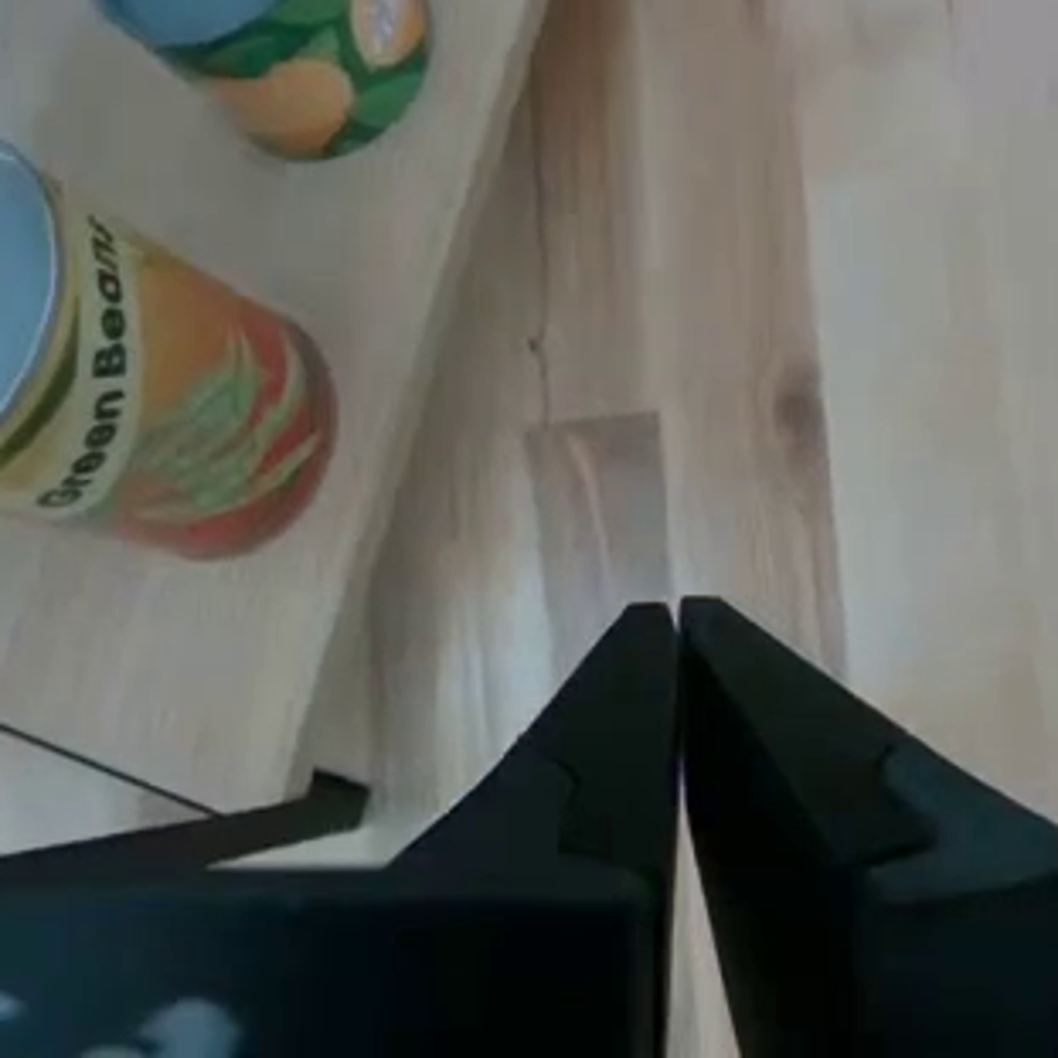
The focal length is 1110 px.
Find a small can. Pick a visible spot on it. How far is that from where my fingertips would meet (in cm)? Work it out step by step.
Where the fingertips would meet: pixel (670, 651), depth ≈ 11.0 cm
Small can: pixel (8, 365), depth ≈ 18.4 cm
Forward = object depth − fingertip depth = 18.4 − 11.0 = 7.4 cm
Right of the fingertips ≈ -10.4 cm
Down from the fingertips ≈ -3.5 cm
Total distance = √(forward² + right² + down²) = √(7.4² + (-10.4)² + (-3.5)²) = 13.2 cm
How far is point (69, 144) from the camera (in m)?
0.317
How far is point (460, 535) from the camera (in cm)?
30.9
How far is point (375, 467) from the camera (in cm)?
27.0
